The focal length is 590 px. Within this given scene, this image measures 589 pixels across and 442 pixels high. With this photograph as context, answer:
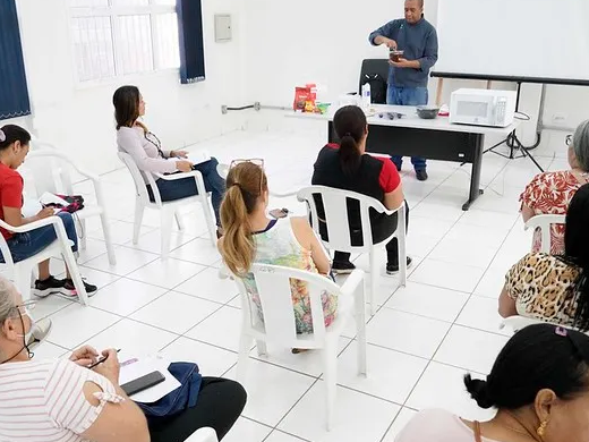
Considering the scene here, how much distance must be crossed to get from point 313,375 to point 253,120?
5.40 meters

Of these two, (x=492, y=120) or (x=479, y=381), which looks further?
(x=492, y=120)

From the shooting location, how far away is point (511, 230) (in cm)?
427

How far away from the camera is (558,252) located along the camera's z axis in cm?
269

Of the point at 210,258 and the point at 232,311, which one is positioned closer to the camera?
the point at 232,311

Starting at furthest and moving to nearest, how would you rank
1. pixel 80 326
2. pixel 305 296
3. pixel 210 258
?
pixel 210 258 > pixel 80 326 > pixel 305 296

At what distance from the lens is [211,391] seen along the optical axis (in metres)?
1.83

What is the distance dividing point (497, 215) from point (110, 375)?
360cm

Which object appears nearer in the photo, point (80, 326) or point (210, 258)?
point (80, 326)

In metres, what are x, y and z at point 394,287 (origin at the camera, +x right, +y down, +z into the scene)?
(0.57, 0.38, 3.46)

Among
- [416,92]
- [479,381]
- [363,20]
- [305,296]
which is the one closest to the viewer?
[479,381]

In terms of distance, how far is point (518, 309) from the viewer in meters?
1.94

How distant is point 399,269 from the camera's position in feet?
11.6

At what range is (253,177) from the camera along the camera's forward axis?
215 centimetres

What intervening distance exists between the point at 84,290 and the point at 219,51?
4502 millimetres

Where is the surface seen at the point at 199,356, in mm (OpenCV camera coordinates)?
(-450, 644, 2790)

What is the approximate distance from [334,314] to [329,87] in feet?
16.4

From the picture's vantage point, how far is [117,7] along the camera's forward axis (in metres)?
5.72

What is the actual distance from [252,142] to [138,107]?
3.33 metres

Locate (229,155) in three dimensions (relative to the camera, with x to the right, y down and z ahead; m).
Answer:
(-0.71, -0.71, 6.44)

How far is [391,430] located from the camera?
2.31 metres

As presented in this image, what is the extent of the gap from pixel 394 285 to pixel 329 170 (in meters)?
0.86

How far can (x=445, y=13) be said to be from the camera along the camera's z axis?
233 inches
